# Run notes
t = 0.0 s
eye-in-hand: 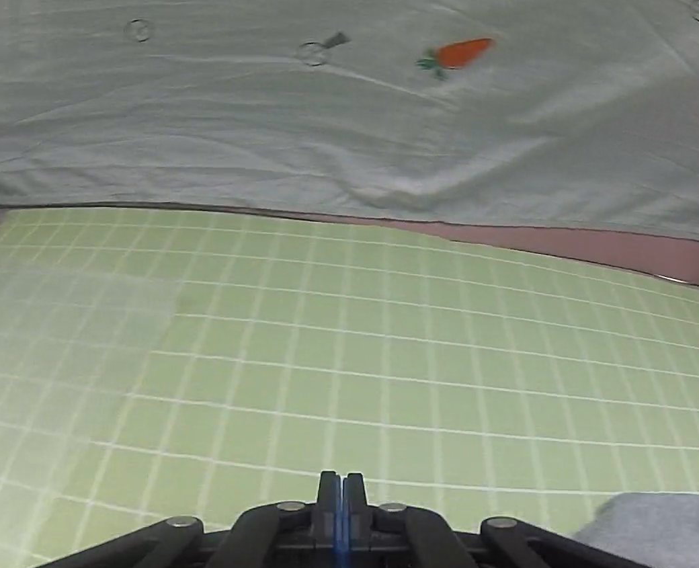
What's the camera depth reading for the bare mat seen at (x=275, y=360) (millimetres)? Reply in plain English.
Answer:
The bare mat seen at (x=275, y=360) sits about 400mm away.
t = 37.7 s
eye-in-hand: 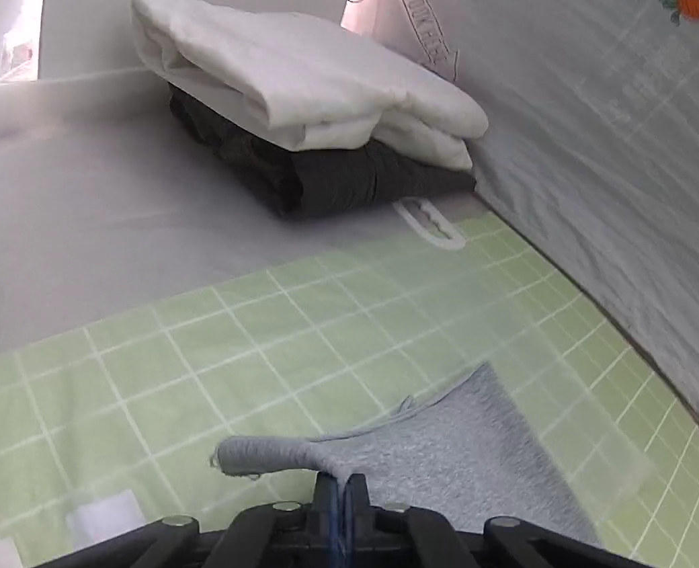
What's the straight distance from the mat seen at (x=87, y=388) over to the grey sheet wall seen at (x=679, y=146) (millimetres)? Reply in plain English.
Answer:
About 556mm apart.
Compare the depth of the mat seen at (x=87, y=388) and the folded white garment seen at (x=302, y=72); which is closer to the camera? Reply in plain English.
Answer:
The mat.
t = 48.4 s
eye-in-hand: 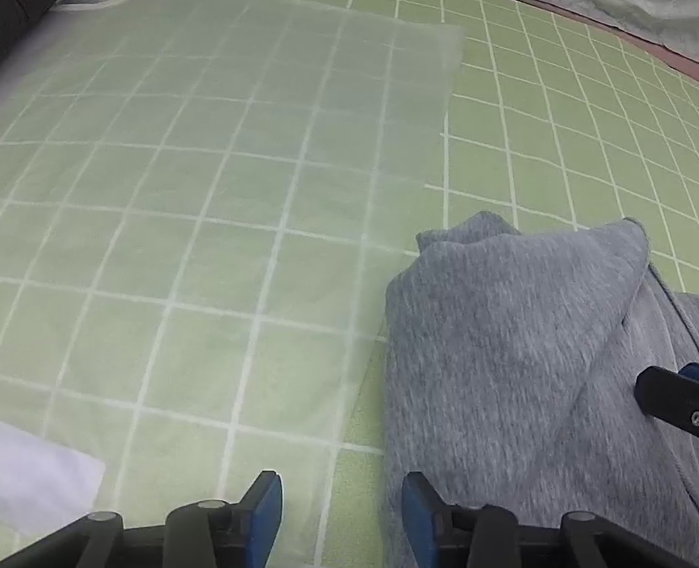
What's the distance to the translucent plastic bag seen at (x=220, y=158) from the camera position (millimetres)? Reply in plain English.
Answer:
About 257mm.
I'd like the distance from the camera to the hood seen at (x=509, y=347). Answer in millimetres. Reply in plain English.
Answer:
The depth is 173mm.
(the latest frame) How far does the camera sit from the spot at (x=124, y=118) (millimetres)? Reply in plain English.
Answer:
269mm or so.
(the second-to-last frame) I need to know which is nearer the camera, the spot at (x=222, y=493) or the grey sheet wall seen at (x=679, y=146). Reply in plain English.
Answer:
I'd say the spot at (x=222, y=493).
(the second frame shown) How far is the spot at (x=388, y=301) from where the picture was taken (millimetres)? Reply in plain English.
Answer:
The camera is 396mm from the spot at (x=388, y=301).
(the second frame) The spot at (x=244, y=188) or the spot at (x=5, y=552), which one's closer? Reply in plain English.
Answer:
It's the spot at (x=5, y=552).
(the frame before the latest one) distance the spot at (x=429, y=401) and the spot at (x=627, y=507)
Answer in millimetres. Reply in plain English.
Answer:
They're about 185mm apart.
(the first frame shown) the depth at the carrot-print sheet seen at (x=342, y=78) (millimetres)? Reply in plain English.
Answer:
497mm or so.
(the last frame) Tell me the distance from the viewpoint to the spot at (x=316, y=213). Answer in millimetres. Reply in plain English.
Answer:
Roughly 243mm.
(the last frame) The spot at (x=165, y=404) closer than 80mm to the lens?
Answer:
nope
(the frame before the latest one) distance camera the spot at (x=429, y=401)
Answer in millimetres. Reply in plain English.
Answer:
It's 327mm away.
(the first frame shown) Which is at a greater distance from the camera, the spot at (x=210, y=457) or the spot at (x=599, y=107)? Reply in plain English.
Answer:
The spot at (x=599, y=107) lies farther out.
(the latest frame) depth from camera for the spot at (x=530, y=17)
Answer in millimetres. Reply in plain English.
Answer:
Approximately 424mm.
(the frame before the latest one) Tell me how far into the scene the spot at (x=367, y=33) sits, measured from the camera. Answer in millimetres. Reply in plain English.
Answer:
Approximately 651mm.
